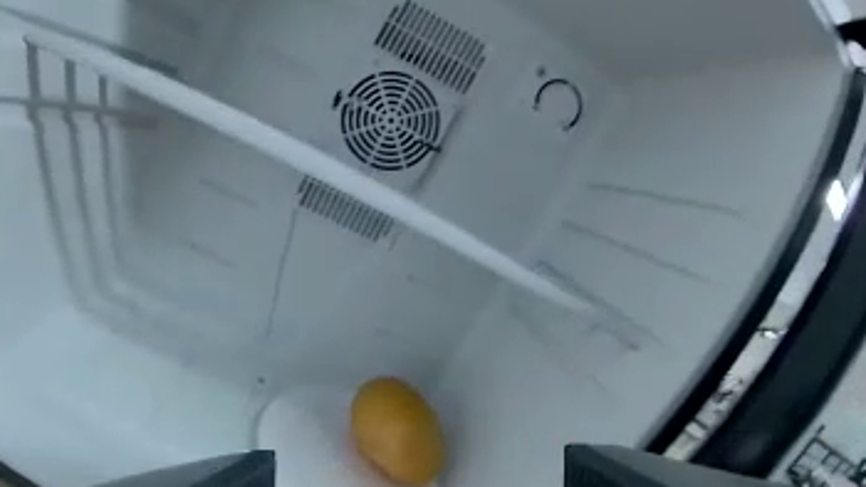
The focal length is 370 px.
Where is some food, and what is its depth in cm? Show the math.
Pixel: (399, 431)
Opposite edges: (356, 390), (440, 474)
Apparent span = √((440 − 356)² + (474 − 390)²) = 119 px
True span ≈ 9.5 cm
Distance from the camera = focal length × true span ÷ apparent span = 370 × 9.5 ÷ 119 = 29.5 cm
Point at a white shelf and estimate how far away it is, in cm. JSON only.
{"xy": [218, 122], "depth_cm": 13.9}
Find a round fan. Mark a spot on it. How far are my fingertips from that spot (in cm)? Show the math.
Where the fingertips would meet: at (448, 441), depth ≈ 11.0 cm
Round fan: at (394, 127), depth ≈ 27.9 cm
Ahead = object depth − fingertip depth = 27.9 − 11.0 = 16.9 cm
Right of the fingertips ≈ -3.0 cm
Down from the fingertips ≈ -16.5 cm
Distance = √(ahead² + right² + down²) = √(16.9² + (-3.0)² + (-16.5)²) = 23.8 cm
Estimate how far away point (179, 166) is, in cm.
27.1
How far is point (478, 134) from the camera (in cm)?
29.5
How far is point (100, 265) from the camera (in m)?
0.251
